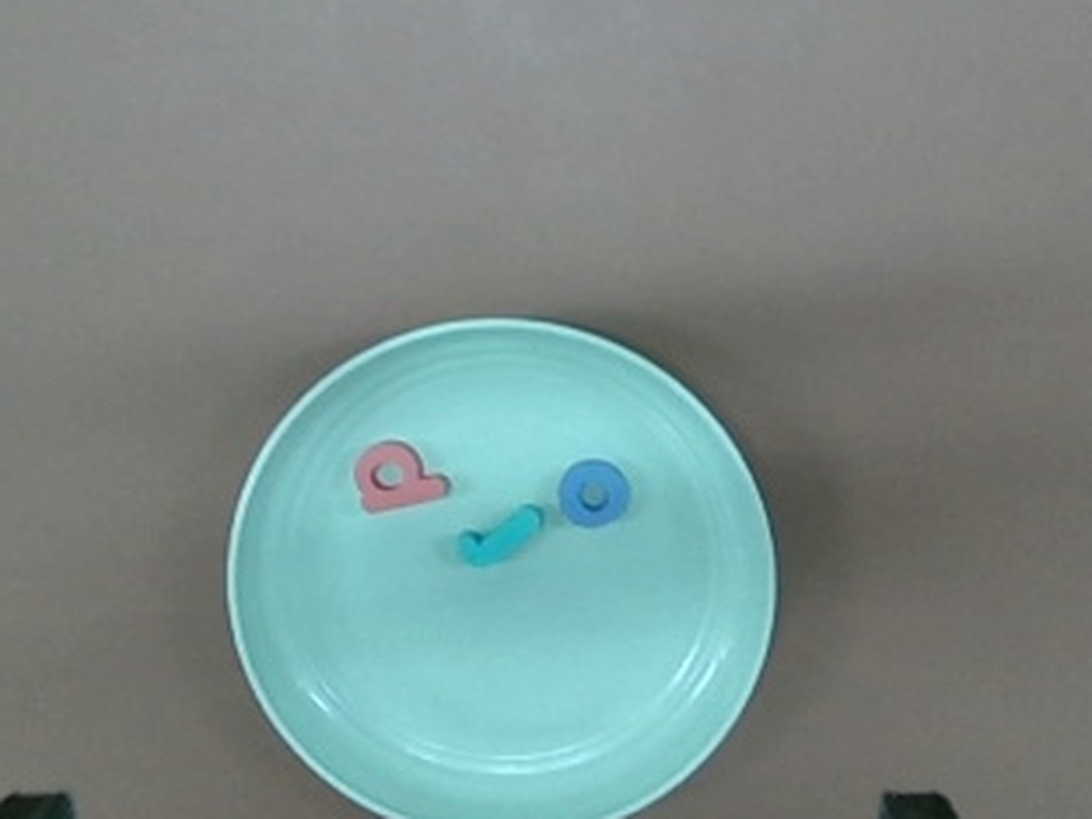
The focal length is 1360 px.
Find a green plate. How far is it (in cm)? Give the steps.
Position in the image: (505, 677)
Edge pixels: (229, 581), (775, 581)
Apparent size = 775 - 229 = 546 px
True size ≈ 19.9 cm
Depth = focal length × true size / apparent size = 1360 × 19.9 / 546 = 49.6 cm
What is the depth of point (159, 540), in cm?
51.7
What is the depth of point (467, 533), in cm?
50.7
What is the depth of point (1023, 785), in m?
0.526
